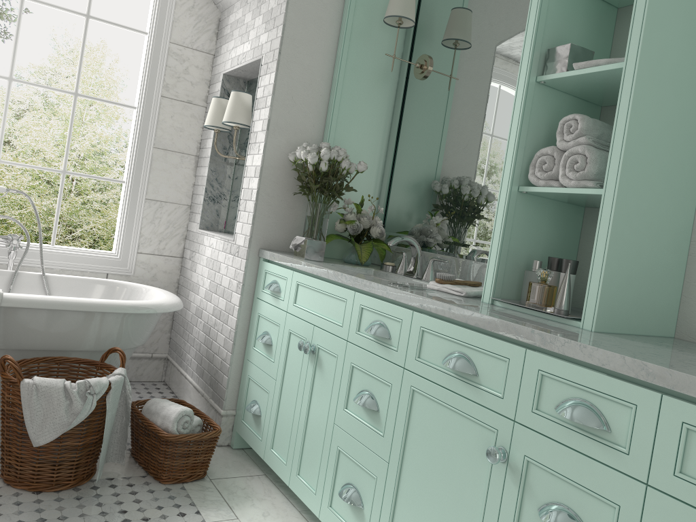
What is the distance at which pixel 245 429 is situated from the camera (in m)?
3.29

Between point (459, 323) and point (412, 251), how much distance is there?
3.48 ft

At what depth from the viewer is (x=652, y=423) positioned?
138cm

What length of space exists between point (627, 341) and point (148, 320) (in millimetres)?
2557

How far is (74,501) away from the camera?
2.57 m

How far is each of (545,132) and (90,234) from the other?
26.1ft

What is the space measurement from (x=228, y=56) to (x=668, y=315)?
10.4ft

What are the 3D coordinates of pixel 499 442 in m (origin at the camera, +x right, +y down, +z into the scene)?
(0.44, 0.60, 1.76)

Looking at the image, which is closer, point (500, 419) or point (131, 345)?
point (500, 419)

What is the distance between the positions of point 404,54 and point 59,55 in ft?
21.6

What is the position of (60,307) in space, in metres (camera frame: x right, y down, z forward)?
(-1.44, 0.36, 3.01)

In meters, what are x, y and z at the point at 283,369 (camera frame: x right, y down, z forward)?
(-0.32, 0.66, 2.99)

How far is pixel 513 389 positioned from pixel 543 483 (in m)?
0.26

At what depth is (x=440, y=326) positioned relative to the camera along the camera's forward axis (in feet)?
6.70

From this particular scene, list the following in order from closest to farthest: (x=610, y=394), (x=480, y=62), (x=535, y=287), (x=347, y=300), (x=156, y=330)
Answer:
(x=610, y=394) < (x=347, y=300) < (x=480, y=62) < (x=156, y=330) < (x=535, y=287)

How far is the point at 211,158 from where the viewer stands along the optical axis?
13.7 feet

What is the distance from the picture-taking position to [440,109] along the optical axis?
132 inches

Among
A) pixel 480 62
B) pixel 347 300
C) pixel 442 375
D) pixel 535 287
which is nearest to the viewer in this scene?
pixel 442 375

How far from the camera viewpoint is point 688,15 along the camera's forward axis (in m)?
1.96

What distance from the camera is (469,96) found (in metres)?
3.16

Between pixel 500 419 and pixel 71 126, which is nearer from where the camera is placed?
pixel 500 419

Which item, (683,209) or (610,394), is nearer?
(610,394)

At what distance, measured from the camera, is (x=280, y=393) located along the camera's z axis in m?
2.99
